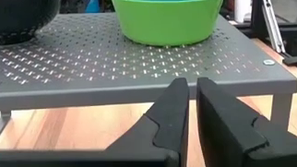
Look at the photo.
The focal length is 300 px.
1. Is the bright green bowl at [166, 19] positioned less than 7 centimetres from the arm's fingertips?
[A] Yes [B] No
[B] No
